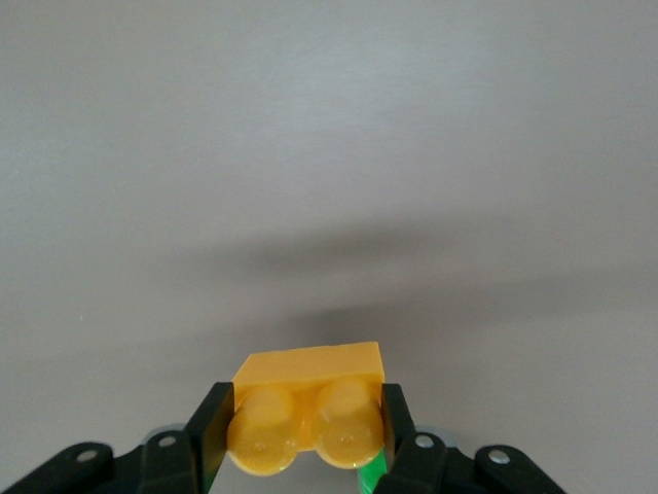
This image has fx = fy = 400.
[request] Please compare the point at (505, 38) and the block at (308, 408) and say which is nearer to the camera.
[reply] block at (308, 408)
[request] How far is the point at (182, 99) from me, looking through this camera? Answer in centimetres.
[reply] 29.0
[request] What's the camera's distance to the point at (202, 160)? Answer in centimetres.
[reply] 29.9
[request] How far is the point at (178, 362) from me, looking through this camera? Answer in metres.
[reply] 0.335
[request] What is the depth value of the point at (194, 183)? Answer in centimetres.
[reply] 30.3
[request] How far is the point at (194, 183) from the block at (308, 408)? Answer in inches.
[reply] 8.3
